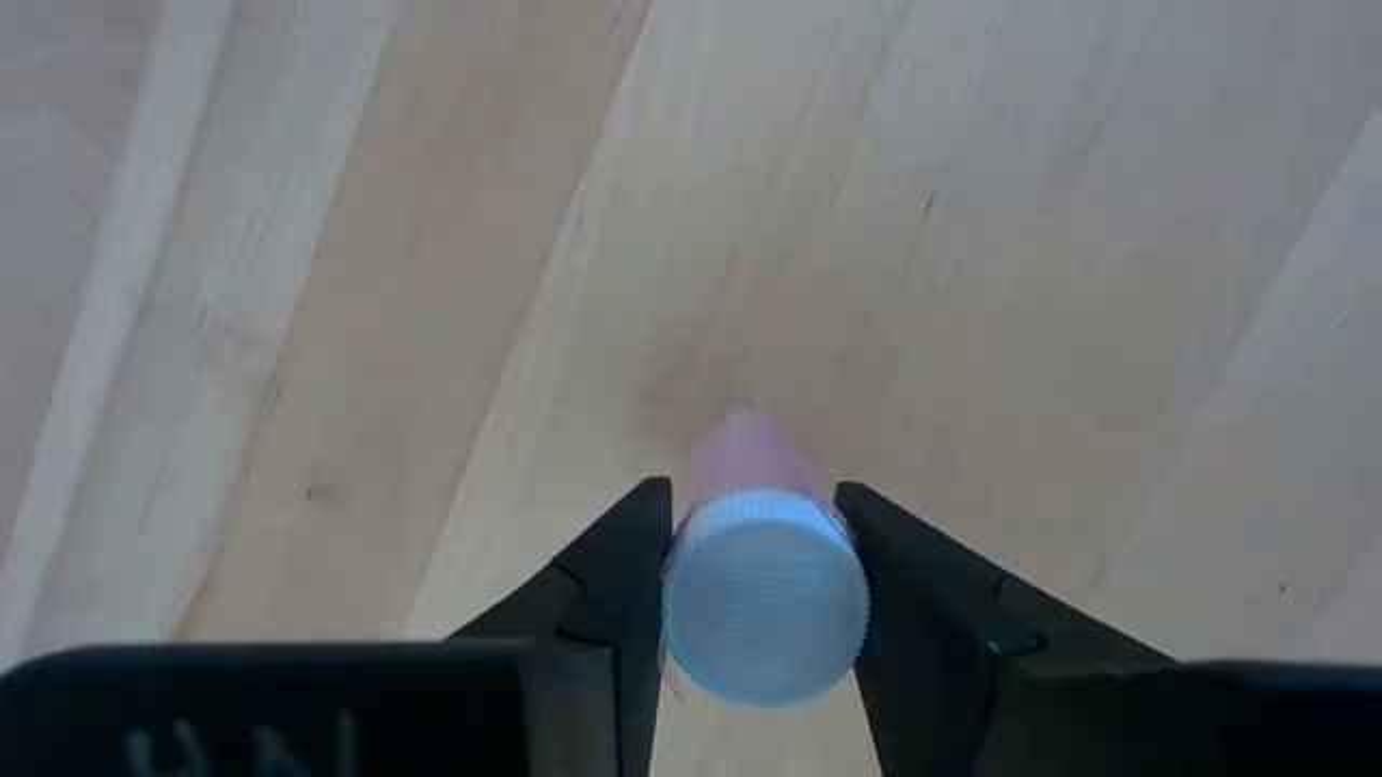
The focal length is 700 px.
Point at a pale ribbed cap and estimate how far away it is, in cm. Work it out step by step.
Pixel: (765, 585)
Edge pixels: (765, 491), (765, 704)
Apparent size = 704 - 491 = 213 px
True size ≈ 2.6 cm
Distance from the camera = focal length · true size / apparent size = 700 · 2.6 / 213 = 8.5 cm
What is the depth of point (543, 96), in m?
0.143
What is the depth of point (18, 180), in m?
0.150
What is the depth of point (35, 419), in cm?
15.8
